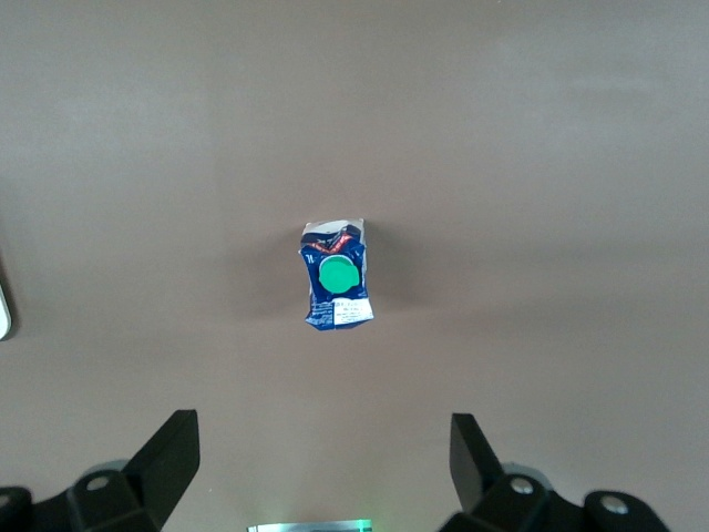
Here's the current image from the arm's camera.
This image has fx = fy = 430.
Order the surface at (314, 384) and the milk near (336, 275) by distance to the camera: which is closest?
the milk near (336, 275)
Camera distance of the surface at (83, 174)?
0.535 metres
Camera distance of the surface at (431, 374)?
0.611 metres
